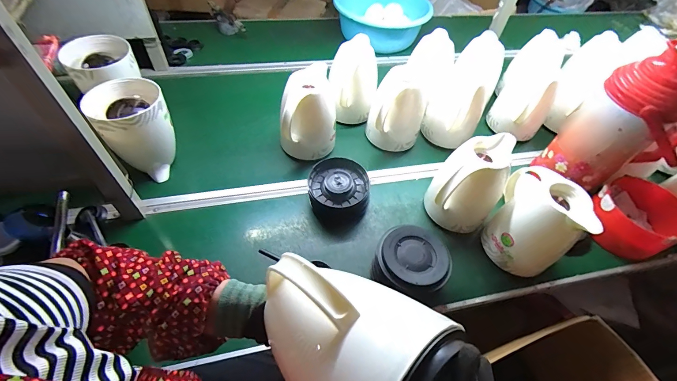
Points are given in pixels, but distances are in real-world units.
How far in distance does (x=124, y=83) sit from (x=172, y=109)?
0.137m

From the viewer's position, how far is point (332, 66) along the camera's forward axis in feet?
2.544

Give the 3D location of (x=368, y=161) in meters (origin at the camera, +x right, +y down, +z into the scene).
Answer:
(0.082, -0.078, 0.874)

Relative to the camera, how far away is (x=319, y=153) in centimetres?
76.3

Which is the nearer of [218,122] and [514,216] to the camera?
[514,216]

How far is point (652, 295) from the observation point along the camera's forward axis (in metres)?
1.401

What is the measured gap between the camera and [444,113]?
97.7cm

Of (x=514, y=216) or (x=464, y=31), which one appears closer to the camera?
(x=514, y=216)

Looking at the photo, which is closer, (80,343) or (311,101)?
(80,343)

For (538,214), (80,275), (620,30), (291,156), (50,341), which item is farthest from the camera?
(620,30)

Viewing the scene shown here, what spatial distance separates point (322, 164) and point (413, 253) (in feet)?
0.888

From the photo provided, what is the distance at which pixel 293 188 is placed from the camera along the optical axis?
2.385ft

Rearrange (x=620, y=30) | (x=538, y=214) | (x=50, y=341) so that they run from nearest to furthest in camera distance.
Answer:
1. (x=50, y=341)
2. (x=538, y=214)
3. (x=620, y=30)

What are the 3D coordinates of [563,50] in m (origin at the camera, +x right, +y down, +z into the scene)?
(0.678, -0.421, 0.961)

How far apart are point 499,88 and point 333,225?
2.226 ft

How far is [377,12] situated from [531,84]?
55.1cm

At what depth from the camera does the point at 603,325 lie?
0.650 metres

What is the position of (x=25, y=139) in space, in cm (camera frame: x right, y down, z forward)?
(-46.4, -7.5, 47.2)

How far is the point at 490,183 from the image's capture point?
617 mm

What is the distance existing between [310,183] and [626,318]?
111.4cm

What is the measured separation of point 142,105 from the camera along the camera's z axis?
0.602m

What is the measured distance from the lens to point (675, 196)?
72.3cm

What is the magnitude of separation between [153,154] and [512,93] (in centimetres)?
104.9
